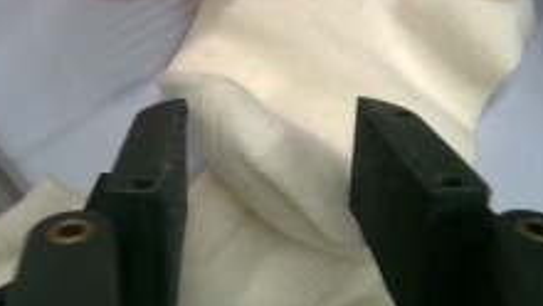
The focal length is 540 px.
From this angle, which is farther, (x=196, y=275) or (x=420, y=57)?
(x=420, y=57)

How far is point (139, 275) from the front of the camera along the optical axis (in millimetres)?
73

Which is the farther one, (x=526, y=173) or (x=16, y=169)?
(x=526, y=173)

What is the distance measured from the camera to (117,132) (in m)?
0.13

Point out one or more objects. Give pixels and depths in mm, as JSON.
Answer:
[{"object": "sock", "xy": [346, 25], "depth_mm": 140}]

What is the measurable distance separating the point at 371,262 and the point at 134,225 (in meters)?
0.05

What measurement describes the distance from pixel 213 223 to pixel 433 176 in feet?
0.14

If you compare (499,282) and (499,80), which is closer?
(499,282)

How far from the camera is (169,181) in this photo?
77 millimetres

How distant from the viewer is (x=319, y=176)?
3.97 inches

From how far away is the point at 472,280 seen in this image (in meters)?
0.08

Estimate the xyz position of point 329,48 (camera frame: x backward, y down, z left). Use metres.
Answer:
(-0.131, -0.026, -0.014)

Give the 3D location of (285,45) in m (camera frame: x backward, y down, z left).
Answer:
(-0.129, -0.026, -0.003)

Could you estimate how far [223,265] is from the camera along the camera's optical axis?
0.316 feet

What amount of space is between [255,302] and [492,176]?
8.1cm

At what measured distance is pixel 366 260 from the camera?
0.338ft

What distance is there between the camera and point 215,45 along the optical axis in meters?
0.13

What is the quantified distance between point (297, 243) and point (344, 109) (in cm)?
3.6
